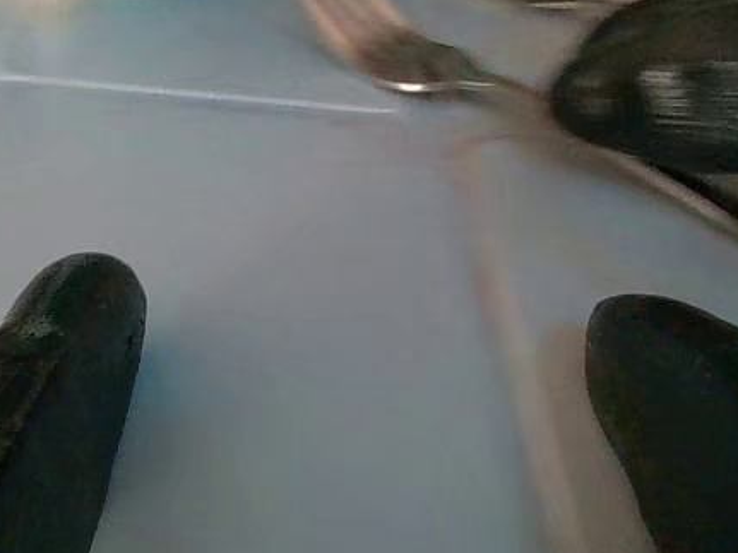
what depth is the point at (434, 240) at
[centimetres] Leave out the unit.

12.6

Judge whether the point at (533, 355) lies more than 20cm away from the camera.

No.

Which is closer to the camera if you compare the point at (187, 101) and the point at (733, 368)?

point at (733, 368)

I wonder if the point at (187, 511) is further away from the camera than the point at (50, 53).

No.

